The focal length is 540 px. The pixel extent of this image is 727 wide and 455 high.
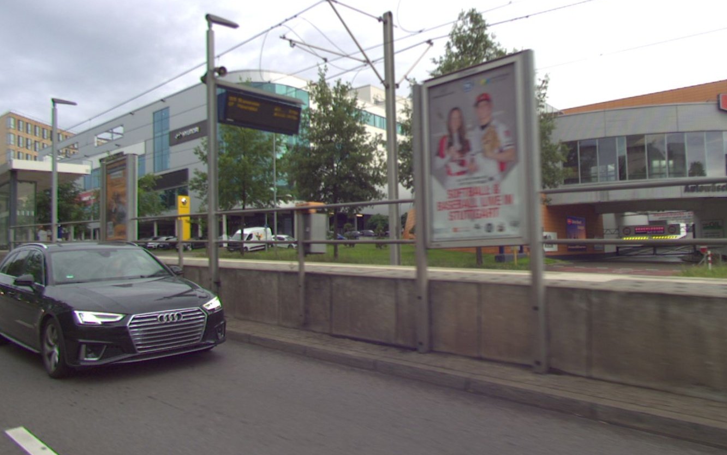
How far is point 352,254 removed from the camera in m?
49.0

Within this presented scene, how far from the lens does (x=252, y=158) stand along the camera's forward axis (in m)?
45.0

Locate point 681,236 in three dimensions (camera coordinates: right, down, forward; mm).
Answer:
(2559, 74, 4185)

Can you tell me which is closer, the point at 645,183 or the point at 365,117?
the point at 645,183

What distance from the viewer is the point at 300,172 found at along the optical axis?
36.7 metres

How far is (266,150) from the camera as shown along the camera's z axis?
150 feet

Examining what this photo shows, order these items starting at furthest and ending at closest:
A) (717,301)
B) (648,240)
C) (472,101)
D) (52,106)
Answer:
(52,106), (472,101), (648,240), (717,301)

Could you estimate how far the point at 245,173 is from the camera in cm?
4395

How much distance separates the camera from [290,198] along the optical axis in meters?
45.9

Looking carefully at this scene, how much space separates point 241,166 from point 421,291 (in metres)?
38.5

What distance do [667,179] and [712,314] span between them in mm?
1084

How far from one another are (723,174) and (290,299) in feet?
18.7

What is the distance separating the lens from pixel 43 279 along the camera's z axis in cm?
864

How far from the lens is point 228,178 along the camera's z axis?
150ft

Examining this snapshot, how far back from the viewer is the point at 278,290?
821cm

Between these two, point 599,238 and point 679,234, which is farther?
point 599,238

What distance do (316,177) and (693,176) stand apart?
33.8m

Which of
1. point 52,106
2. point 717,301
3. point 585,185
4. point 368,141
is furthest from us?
point 368,141

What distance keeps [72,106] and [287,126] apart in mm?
8679

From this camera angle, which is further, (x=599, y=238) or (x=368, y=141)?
(x=368, y=141)

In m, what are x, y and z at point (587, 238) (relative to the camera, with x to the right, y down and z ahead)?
(2.01, 0.10, 4.75)

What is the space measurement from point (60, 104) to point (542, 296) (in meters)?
15.2

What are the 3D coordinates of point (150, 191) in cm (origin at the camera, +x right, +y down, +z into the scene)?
(-2509, -416, 6707)
